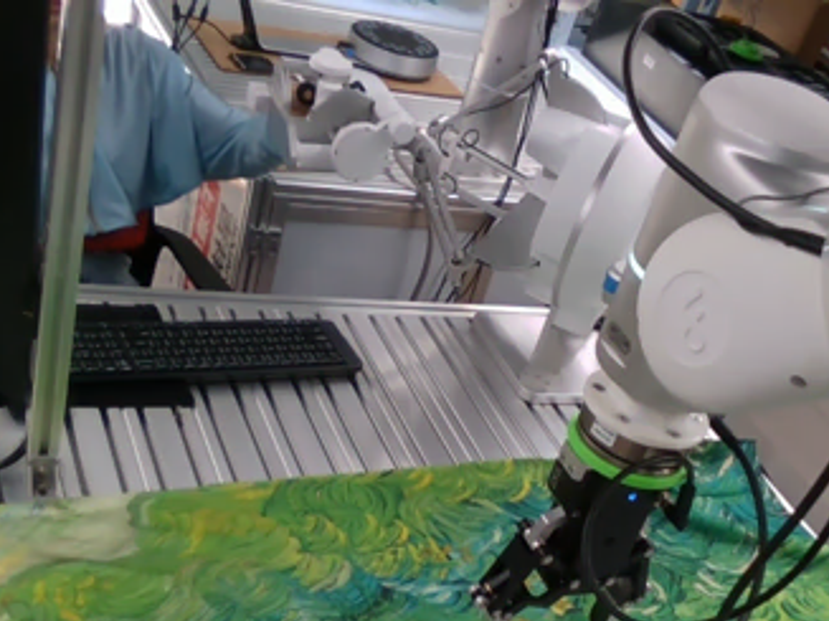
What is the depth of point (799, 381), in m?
0.526
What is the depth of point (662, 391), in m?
0.737
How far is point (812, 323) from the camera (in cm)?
50.7
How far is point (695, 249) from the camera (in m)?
0.549
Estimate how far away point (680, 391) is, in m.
0.574
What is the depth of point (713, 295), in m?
0.542
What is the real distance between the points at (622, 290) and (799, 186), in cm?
16.3
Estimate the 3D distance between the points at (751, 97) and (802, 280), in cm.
17.6
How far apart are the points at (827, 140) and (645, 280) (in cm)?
14.4
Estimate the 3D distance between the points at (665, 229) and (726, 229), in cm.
16.3
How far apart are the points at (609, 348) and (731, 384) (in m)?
0.214
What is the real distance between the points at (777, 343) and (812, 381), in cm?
2.4
